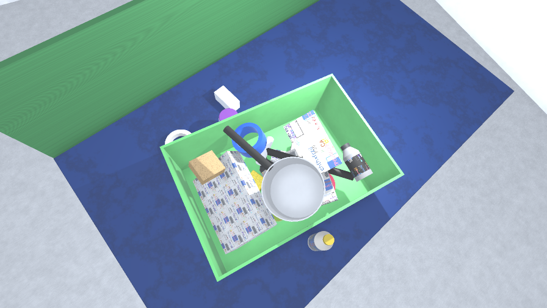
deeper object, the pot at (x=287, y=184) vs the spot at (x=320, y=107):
spot at (x=320, y=107)
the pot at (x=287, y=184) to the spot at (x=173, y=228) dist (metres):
0.423
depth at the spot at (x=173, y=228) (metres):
0.899
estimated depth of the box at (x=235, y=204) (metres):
0.815
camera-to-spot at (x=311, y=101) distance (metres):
1.002
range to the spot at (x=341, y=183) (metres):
0.997
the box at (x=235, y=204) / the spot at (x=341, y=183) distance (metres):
0.415
